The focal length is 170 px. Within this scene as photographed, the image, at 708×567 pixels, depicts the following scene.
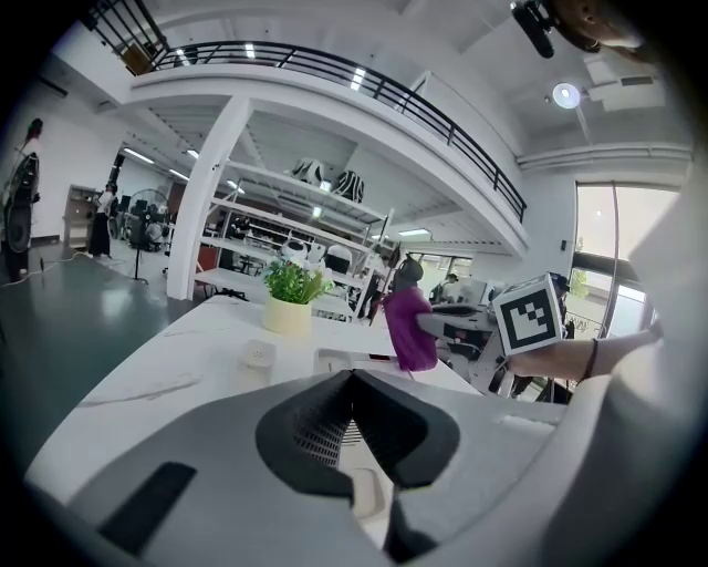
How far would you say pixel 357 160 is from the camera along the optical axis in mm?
2208

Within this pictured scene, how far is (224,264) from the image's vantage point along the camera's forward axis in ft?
7.495

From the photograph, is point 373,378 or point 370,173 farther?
point 370,173

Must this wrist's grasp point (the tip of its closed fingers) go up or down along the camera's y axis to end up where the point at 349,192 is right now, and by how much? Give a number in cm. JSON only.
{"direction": "up", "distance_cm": 105.9}

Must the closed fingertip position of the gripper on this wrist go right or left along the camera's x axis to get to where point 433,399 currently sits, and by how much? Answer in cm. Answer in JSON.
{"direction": "right", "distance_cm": 2.8}

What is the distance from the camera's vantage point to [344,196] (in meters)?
1.689

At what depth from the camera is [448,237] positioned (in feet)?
12.944

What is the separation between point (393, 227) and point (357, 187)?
2.744 meters

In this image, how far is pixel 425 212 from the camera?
10.337ft

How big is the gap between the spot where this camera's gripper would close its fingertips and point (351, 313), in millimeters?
1902

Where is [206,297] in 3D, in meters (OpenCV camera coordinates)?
(-2.156, 0.195, 2.035)

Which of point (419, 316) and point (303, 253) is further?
point (303, 253)

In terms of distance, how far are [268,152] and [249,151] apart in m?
0.381

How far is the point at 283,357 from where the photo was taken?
29.4cm

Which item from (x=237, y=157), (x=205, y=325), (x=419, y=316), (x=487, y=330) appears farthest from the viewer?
(x=237, y=157)

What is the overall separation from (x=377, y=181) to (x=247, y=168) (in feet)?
7.019

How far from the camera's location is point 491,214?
2084mm

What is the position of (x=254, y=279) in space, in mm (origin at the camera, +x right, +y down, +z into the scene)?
(-1381, -68, 2218)

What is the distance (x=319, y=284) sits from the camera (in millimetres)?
392

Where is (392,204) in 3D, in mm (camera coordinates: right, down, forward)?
(920, -1775, 3427)

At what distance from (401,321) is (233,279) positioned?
2.241m

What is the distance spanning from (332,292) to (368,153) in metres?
2.146

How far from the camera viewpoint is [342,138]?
6.214 feet

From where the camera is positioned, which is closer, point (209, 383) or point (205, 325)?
point (209, 383)

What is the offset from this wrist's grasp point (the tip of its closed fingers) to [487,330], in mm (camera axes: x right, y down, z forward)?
(155, 2, 53)

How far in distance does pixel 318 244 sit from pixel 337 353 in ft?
19.435

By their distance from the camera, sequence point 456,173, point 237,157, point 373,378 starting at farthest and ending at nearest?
point 237,157 → point 456,173 → point 373,378
